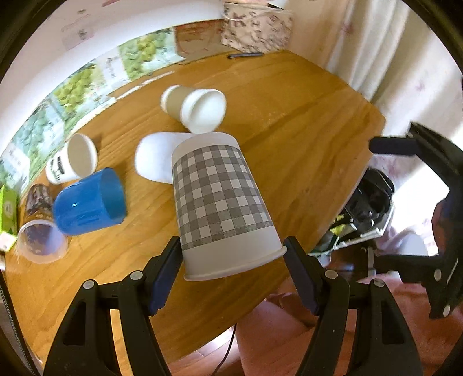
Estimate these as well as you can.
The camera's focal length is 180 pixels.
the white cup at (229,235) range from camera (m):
0.081
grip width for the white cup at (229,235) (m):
0.049
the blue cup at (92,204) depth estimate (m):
0.146
